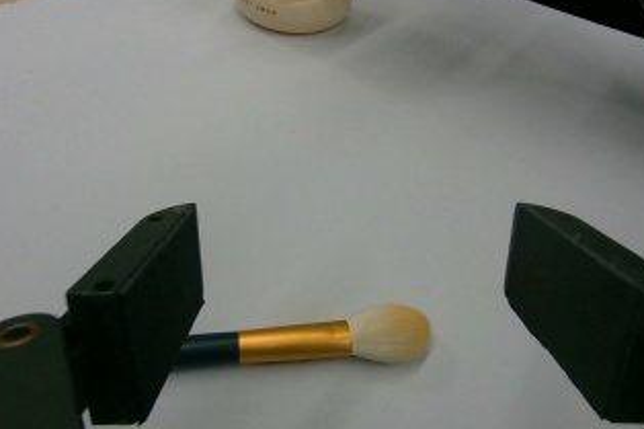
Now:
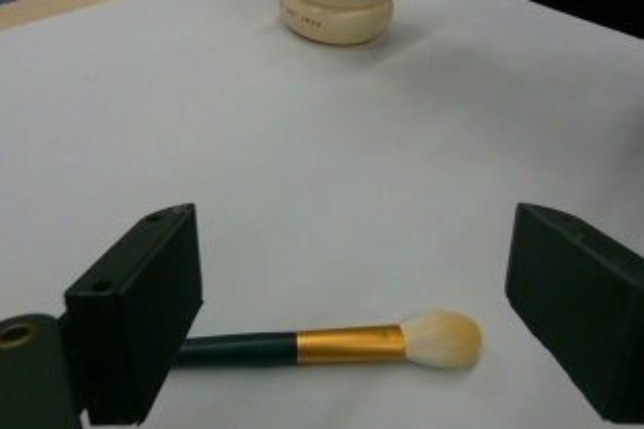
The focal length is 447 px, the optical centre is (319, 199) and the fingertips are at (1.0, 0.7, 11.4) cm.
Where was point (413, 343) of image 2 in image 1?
[360, 339]
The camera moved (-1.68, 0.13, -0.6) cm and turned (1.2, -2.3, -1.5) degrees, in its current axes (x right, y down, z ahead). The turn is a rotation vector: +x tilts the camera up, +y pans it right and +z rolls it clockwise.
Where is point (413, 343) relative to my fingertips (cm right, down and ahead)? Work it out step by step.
In image 1: (360, 339)
Lens distortion: small
Without the rotation = (360, 339) rotated by (-1.2, 2.3, 1.5) degrees = (375, 351)
Disparity in x = 375 - 413 = -38 px
Pixels from centre = 375 - 319 = 56 px
Depth = (focal length * move right - pixels from centre * move ahead) / disparity = (447 * (-1.68) - 56 * (-0.6)) / (-38) = (-750.96 - (-33.6)) / (-38) = -717.36 / (-38) = 18.9 cm
Right of the camera = (x - centre x) * depth / focal length = (413 - 319) * 18.9 / 447 = 4.0 cm
Down from the camera = (y - centre y) * depth / focal length = (343 - 199) * 18.9 / 447 = 6.1 cm
Offset = (right, down, depth) - fingertips = (4.0, 6.1, 18.9) - (1.0, 0.7, 11.4) = (3.0, 5.4, 7.5) cm
Between the fingers? no
